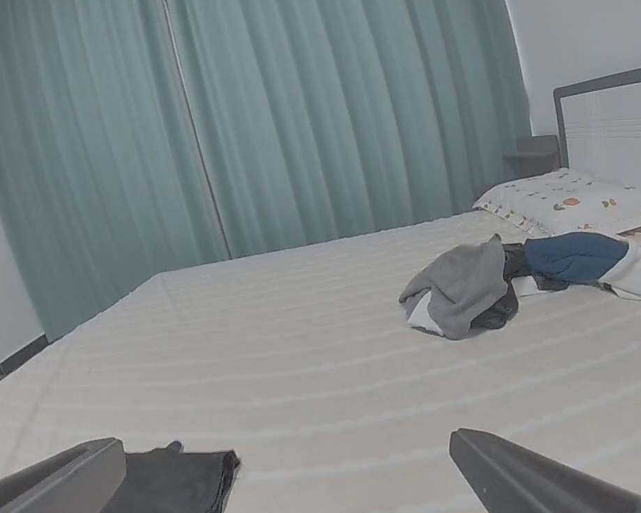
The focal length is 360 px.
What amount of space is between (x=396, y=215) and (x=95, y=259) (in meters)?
1.795

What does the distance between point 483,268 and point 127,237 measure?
191.9 cm

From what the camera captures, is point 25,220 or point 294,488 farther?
point 25,220

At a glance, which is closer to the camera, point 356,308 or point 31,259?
point 356,308

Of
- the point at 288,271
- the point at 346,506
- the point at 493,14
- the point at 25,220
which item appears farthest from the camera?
the point at 25,220

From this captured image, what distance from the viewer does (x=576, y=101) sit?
48.18 inches

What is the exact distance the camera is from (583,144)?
123.6 cm

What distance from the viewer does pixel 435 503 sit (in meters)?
0.318

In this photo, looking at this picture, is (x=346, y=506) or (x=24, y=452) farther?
(x=24, y=452)

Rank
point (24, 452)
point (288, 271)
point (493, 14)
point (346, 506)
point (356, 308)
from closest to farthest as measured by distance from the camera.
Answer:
point (346, 506) < point (24, 452) < point (356, 308) < point (288, 271) < point (493, 14)

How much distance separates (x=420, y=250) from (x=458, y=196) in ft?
2.639

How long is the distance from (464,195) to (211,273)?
1302 millimetres

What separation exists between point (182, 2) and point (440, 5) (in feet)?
4.279

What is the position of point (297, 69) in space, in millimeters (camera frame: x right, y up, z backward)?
(-95, 907, -1637)

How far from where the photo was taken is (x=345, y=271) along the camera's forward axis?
1118 millimetres

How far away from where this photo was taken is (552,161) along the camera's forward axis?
58.97 inches

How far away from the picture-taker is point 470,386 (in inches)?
19.02

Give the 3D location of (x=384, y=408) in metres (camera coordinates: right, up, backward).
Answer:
(0.093, -0.211, -0.480)

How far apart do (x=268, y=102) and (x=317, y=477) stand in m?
1.676

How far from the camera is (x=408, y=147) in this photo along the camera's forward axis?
172.0 centimetres

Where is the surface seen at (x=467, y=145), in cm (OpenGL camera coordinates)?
(75.3, 55.7, -173.8)

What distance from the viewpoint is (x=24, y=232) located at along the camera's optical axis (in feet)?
6.411

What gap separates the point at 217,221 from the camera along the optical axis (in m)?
1.861
